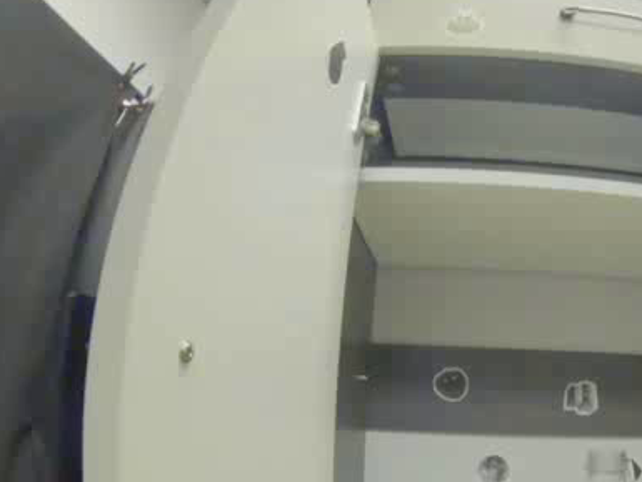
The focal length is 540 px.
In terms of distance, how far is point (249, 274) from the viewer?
9.70 inches

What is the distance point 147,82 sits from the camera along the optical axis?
1.505 m

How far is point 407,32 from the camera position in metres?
0.548

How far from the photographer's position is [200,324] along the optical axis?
0.650 feet

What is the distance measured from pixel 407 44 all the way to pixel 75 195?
91.9cm

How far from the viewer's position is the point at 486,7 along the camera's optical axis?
1.801 feet

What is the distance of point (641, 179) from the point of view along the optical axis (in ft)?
2.266

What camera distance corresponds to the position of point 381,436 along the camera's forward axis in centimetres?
63.2

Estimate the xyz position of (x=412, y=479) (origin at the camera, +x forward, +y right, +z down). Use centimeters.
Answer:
(60.0, 10.7, 33.9)

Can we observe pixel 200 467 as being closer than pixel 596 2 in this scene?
Yes

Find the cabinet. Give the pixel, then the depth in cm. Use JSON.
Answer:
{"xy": [574, 212], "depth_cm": 49.0}

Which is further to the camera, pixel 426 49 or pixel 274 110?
pixel 426 49

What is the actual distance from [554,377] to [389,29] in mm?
528

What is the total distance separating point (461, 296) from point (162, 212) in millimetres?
570

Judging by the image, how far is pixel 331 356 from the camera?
0.391 m

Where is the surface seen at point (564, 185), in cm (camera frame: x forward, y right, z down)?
(45.1, 21.5, -6.6)

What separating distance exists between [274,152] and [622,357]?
0.570m

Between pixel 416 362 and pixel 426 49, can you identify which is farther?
pixel 416 362
